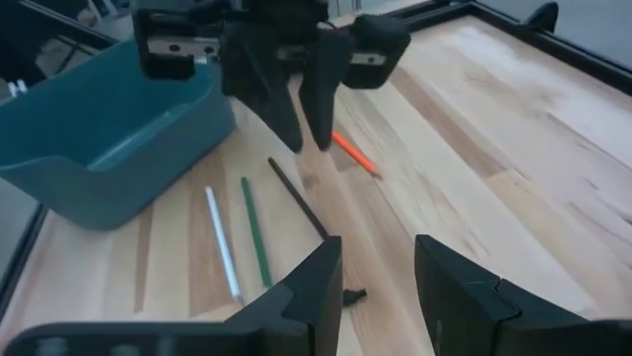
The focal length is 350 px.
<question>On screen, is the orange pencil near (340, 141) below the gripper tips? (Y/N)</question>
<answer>N</answer>
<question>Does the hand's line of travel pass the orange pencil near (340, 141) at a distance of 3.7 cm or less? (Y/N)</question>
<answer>N</answer>
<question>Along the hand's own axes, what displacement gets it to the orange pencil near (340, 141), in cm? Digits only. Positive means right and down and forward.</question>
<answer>(-1.8, 4.7, 33.8)</answer>
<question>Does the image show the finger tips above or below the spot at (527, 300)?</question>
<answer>above</answer>
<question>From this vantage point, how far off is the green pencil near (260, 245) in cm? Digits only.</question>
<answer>34.7</answer>
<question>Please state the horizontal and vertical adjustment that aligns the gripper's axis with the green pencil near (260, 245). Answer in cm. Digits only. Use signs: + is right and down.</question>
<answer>(-9.7, 12.1)</answer>
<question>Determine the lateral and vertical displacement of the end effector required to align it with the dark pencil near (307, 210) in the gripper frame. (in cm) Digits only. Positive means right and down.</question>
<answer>(-5.2, 9.8)</answer>
